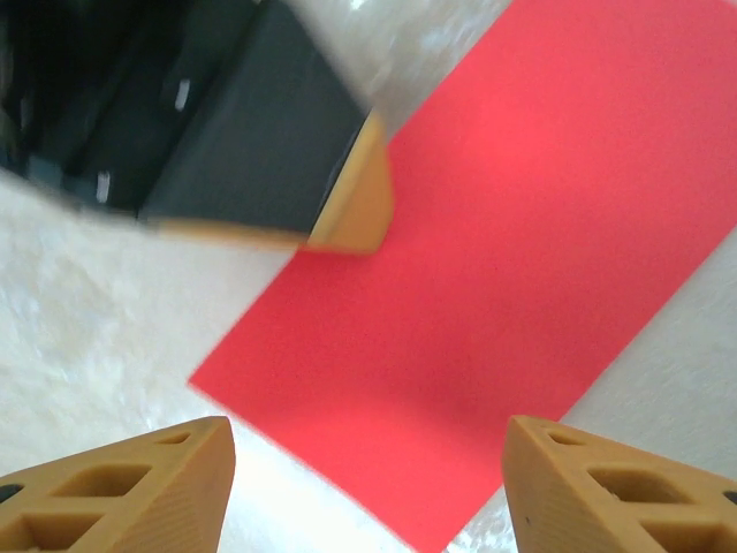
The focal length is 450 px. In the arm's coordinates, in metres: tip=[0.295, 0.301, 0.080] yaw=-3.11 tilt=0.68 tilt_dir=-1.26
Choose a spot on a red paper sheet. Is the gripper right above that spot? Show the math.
Red paper sheet: at (567, 169)
Going straight down, the gripper lands at: (412, 404)
Offset right in the picture ≈ 0.056 m
Offset up in the picture ≈ 0.080 m
Picture right, in the arm's axes = (cos(yaw), sin(yaw)) = (cos(-3.11), sin(-3.11)) = (-1.000, -0.032)
Picture up, in the arm's axes = (-sin(yaw), cos(yaw)) = (0.032, -1.000)
Move = offset right × picture right + offset up × picture up = 0.056 × (-1.000, -0.032) + 0.080 × (0.032, -1.000) = (-0.053, -0.082) m
New position = tip + move = (0.295, 0.301) + (-0.053, -0.082) = (0.242, 0.219) m
Distance to move = √((-0.053)² + (-0.082)²) = 0.098 m
Lined up (within 0.02 m)? 0.098 ≥ 0.02, so no
